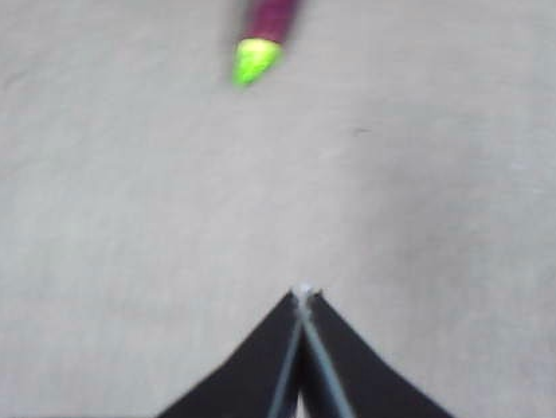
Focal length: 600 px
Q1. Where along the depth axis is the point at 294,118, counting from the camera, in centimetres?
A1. 45 centimetres.

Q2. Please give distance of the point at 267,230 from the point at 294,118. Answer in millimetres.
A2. 91 millimetres.

